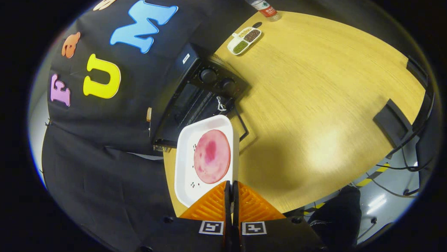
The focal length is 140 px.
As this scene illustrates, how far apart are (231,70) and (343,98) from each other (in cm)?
27.6

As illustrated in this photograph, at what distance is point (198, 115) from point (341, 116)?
0.399 metres

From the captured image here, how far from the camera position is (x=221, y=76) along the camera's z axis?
0.312m

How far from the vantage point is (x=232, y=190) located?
0.402 ft

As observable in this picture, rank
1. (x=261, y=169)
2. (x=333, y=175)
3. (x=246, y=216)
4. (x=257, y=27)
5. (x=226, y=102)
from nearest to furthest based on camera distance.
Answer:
(x=246, y=216)
(x=333, y=175)
(x=261, y=169)
(x=226, y=102)
(x=257, y=27)

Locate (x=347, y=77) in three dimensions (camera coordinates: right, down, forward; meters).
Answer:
(0.260, -0.122, 0.183)

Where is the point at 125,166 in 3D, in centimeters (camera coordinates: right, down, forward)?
(-61.8, 28.6, 66.9)

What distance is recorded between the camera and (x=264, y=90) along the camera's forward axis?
14.50 inches

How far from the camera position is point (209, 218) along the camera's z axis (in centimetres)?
7.5

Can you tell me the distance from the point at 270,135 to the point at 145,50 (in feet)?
2.486

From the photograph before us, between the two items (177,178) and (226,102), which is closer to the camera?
(177,178)

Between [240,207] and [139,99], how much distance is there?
88.5 cm

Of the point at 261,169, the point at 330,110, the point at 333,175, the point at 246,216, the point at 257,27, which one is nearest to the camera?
the point at 246,216

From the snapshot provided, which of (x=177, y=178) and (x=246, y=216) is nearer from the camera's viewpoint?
(x=246, y=216)

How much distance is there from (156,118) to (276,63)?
410mm

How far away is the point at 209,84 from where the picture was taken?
0.314 meters

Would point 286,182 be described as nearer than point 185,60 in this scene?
Yes

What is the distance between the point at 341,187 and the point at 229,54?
2.244 feet

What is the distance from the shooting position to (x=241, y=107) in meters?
0.423

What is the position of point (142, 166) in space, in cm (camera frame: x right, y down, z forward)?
(-52.1, 28.9, 74.1)

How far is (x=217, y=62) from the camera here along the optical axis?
0.309 meters

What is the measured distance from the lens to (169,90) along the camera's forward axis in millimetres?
359

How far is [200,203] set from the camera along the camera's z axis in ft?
0.314
